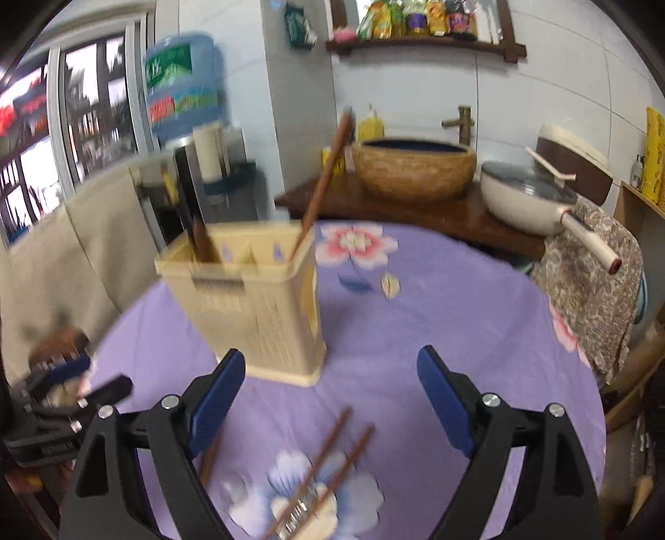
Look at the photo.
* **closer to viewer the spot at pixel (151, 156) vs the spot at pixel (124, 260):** the spot at pixel (151, 156)
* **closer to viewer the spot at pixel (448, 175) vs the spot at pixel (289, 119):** the spot at pixel (448, 175)
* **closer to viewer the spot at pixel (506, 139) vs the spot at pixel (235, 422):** the spot at pixel (235, 422)
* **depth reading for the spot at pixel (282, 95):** 66 centimeters
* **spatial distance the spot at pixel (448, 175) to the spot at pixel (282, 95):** 58 centimeters
